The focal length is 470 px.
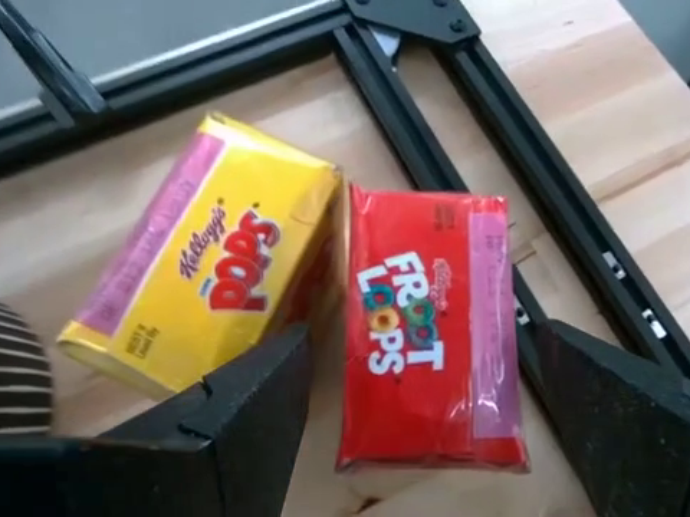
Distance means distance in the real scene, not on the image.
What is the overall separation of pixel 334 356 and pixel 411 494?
7.2 cm

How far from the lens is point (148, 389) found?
0.11 m

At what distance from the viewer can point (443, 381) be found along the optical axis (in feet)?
0.35

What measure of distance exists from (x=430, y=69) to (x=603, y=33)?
0.12m

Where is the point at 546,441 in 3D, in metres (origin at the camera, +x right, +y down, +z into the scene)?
(0.096, 0.088, 0.214)

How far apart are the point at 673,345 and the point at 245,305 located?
20.4 cm

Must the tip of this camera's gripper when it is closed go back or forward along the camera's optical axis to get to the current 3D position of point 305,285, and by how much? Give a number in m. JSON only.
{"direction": "forward", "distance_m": 0.028}

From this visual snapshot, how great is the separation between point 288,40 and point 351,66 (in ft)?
0.13

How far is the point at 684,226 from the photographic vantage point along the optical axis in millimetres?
242

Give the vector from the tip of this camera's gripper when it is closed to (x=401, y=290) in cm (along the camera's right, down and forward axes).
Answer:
(-0.7, -1.1, 0.6)

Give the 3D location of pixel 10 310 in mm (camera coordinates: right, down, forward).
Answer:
(-163, 26, 243)

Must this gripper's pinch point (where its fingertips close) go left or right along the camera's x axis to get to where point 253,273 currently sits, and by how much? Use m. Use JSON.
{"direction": "left", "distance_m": 0.042}

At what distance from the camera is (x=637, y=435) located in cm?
6.6

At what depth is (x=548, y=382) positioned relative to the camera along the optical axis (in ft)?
0.32

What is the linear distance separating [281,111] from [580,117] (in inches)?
6.97

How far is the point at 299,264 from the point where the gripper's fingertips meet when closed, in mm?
38

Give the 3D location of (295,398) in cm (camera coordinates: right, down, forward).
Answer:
(-0.9, 2.7, 9.0)

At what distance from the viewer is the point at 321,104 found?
276 mm

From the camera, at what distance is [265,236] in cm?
11.7

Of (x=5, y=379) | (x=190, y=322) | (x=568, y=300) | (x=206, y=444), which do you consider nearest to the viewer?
(x=206, y=444)

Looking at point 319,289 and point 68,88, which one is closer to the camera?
point 319,289

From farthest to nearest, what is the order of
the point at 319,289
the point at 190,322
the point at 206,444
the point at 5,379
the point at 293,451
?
1. the point at 5,379
2. the point at 319,289
3. the point at 190,322
4. the point at 293,451
5. the point at 206,444

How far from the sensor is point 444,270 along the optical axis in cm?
11.5

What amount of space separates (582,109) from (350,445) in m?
0.25

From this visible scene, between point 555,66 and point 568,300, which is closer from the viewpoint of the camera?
point 568,300

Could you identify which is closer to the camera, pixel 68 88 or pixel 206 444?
pixel 206 444

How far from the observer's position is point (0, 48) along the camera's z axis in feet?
0.92
